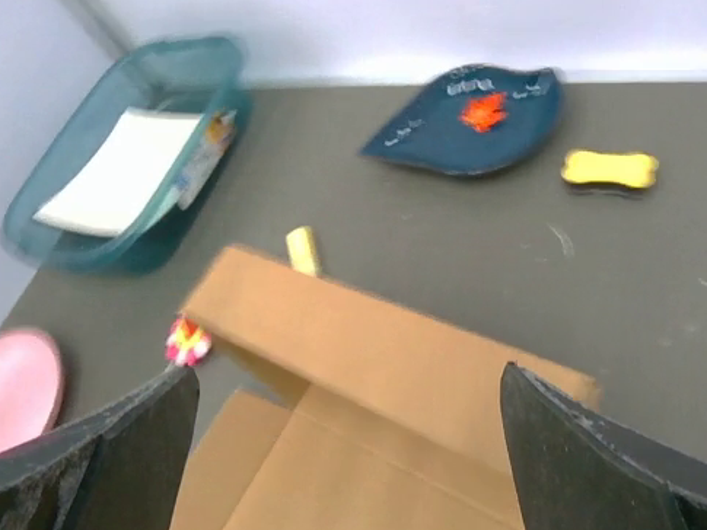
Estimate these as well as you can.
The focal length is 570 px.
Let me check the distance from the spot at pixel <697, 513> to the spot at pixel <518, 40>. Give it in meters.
It comes to 0.642 m.
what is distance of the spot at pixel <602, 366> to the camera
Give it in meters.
Estimated at 0.440 m.
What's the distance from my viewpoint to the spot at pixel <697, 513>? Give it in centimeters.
It's roughly 6.3 cm from the lens.
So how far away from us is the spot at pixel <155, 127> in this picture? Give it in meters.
The spot at pixel <155, 127> sits about 0.800 m away.
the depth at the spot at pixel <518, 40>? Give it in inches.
The depth is 24.7 in.
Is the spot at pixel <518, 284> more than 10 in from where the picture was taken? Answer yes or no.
Yes.
